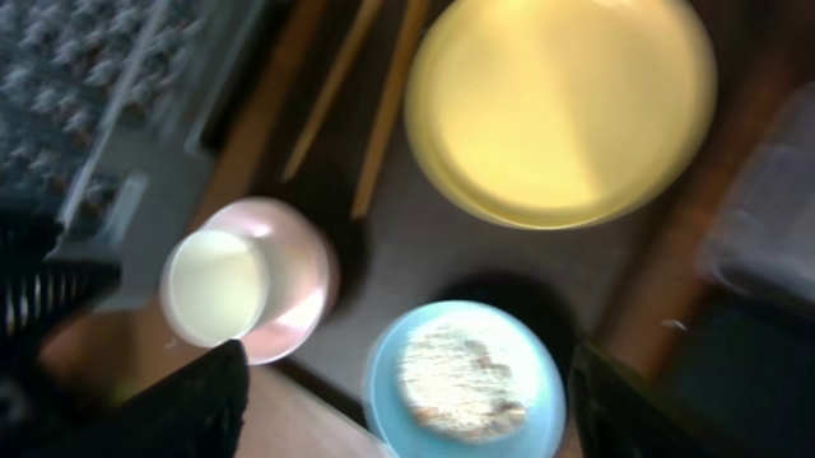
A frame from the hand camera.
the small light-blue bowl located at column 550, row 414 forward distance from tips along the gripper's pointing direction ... 0.11m
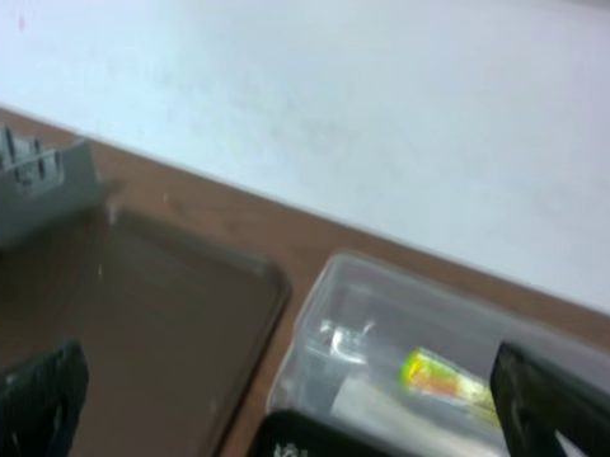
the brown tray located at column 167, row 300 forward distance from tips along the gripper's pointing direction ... 0.31m
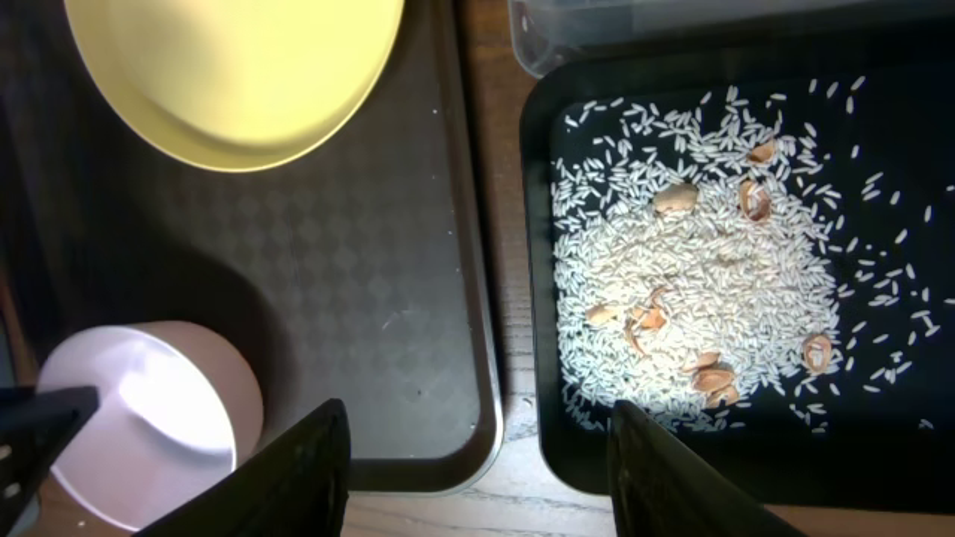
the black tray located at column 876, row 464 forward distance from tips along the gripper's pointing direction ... 0.09m
